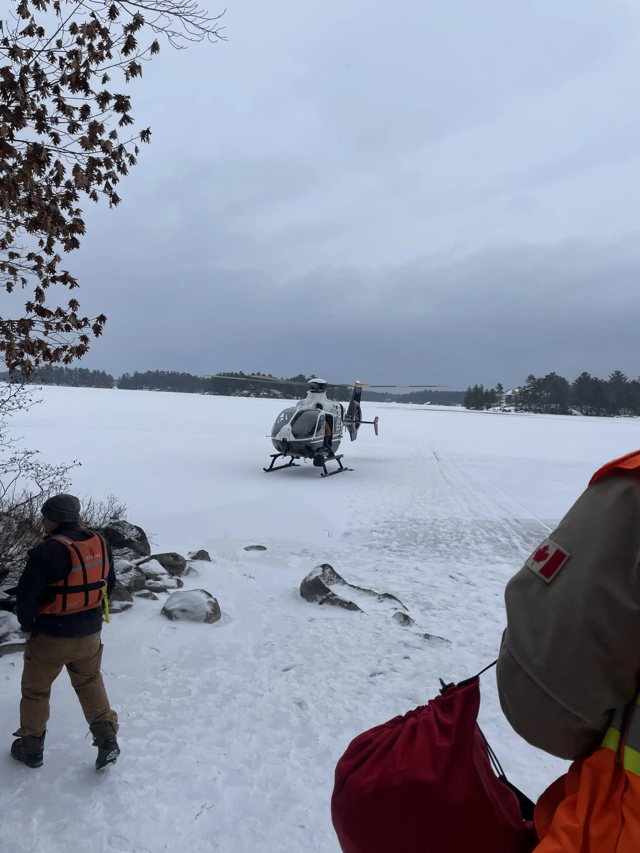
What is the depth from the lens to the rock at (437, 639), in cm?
513.3
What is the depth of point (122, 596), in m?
5.562
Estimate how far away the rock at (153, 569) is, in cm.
652.3
